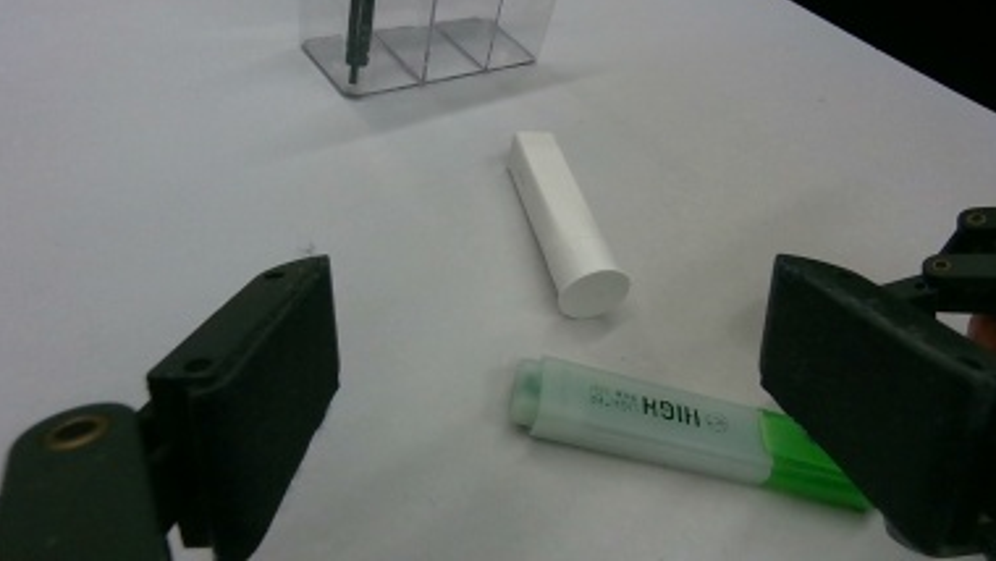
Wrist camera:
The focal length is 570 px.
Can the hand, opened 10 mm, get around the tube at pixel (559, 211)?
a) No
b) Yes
a) No
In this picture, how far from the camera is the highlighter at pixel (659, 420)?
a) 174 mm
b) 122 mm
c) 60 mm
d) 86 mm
a) 174 mm
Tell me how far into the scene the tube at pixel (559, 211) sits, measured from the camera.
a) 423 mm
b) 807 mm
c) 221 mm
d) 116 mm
c) 221 mm
